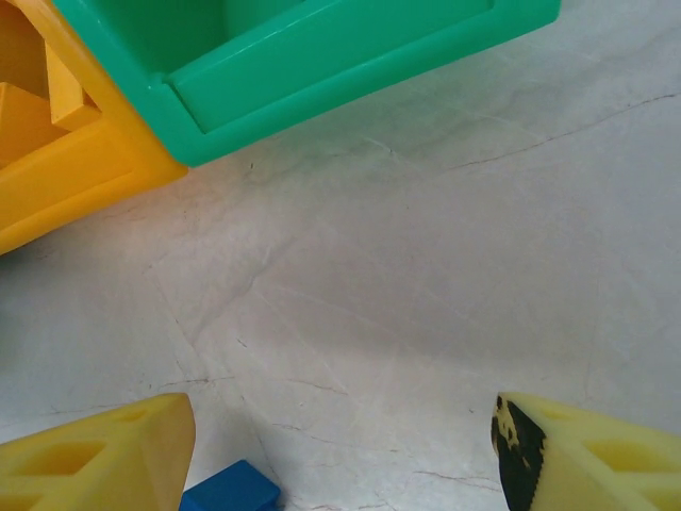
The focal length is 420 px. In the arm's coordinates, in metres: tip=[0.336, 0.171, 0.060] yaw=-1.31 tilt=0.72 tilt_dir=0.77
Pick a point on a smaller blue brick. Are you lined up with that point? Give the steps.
Smaller blue brick: pixel (237, 489)
Where the gripper would land, going straight down: (400, 383)
Gap right in the picture ≈ -0.054 m
Gap up in the picture ≈ -0.035 m
Picture right, in the arm's axes = (cos(yaw), sin(yaw)) = (cos(-1.31), sin(-1.31)) = (0.258, -0.966)
Picture up, in the arm's axes = (-sin(yaw), cos(yaw)) = (0.966, 0.258)
Move = gap right × picture right + gap up × picture up = -0.054 × (0.258, -0.966) + (-0.035) × (0.966, 0.258) = (-0.048, 0.043) m
New position = tip + move = (0.336, 0.171) + (-0.048, 0.043) = (0.288, 0.214) m
Length of the move = √((-0.048)² + 0.043²) = 0.064 m
Lined up (within 0.02 m)? 0.064 ≥ 0.02, so no
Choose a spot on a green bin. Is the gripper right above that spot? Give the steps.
Green bin: pixel (218, 73)
Where the gripper would land, going straight down: (400, 383)
Gap right in the picture ≈ -0.037 m
Gap up in the picture ≈ 0.093 m
Picture right, in the arm's axes = (cos(yaw), sin(yaw)) = (cos(-1.31), sin(-1.31)) = (0.258, -0.966)
Picture up, in the arm's axes = (-sin(yaw), cos(yaw)) = (0.966, 0.258)
Move = gap right × picture right + gap up × picture up = -0.037 × (0.258, -0.966) + 0.093 × (0.966, 0.258) = (0.080, 0.060) m
New position = tip + move = (0.336, 0.171) + (0.080, 0.060) = (0.416, 0.231) m
Length of the move = √(0.080² + 0.060²) = 0.100 m
Lined up (within 0.02 m)? 0.100 ≥ 0.02, so no
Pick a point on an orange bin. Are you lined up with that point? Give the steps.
Orange bin: pixel (79, 151)
Where the gripper would land, going straight down: (400, 383)
Gap right in the picture ≈ -0.100 m
Gap up in the picture ≈ 0.082 m
Picture right, in the arm's axes = (cos(yaw), sin(yaw)) = (cos(-1.31), sin(-1.31)) = (0.258, -0.966)
Picture up, in the arm's axes = (-sin(yaw), cos(yaw)) = (0.966, 0.258)
Move = gap right × picture right + gap up × picture up = -0.100 × (0.258, -0.966) + 0.082 × (0.966, 0.258) = (0.053, 0.118) m
New position = tip + move = (0.336, 0.171) + (0.053, 0.118) = (0.389, 0.289) m
Length of the move = √(0.053² + 0.118²) = 0.129 m
Lined up (within 0.02 m)? 0.129 ≥ 0.02, so no
